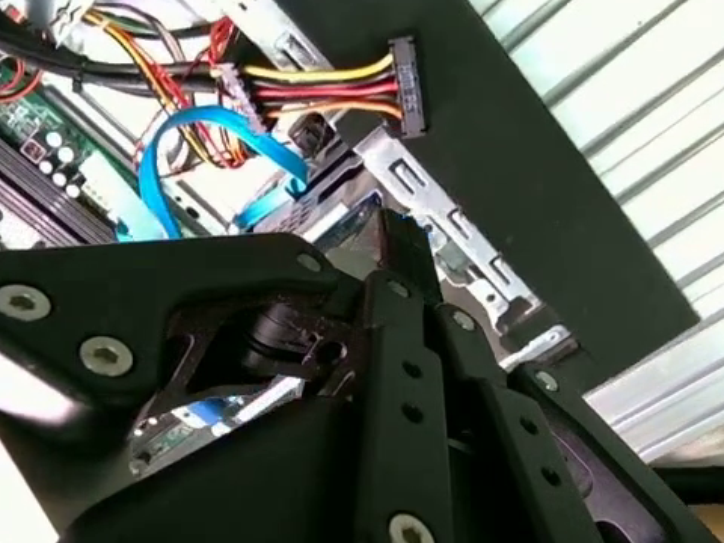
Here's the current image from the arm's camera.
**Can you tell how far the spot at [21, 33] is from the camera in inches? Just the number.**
9.8

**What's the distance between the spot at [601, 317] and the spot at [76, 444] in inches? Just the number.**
6.7

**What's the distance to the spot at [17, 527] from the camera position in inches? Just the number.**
2.6

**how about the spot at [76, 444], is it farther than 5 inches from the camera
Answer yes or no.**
No

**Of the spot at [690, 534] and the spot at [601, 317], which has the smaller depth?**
spot at [690, 534]

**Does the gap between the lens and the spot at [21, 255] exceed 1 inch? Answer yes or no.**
Yes

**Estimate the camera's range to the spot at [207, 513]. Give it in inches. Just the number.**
2.5

